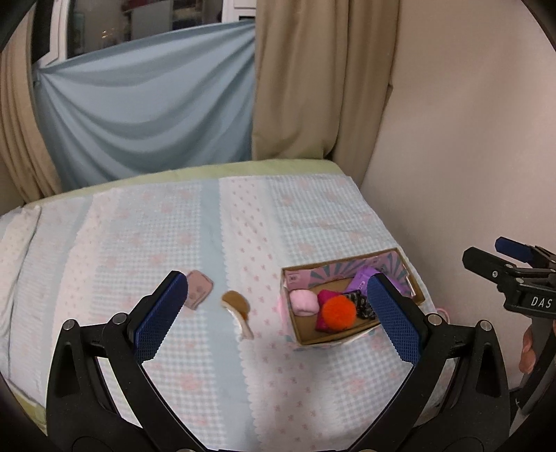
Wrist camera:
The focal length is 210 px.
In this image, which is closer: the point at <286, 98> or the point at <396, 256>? Looking at the point at <286, 98> and the point at <396, 256>, what sits nearer the lens is the point at <396, 256>.
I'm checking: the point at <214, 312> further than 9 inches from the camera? yes
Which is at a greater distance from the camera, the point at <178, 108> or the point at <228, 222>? Seen from the camera, of the point at <178, 108> and the point at <228, 222> the further one is the point at <178, 108>.
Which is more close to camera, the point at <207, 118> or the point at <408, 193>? Comparing the point at <207, 118> with the point at <408, 193>, the nearer to the camera is the point at <408, 193>.
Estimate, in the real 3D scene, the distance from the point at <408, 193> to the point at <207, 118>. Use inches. Taking depth into account, the point at <408, 193> and the point at <207, 118> are 35.5 inches apart.
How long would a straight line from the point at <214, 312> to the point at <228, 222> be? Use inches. The real-world distance between the point at <214, 312> and the point at <228, 222> is approximately 10.8 inches.
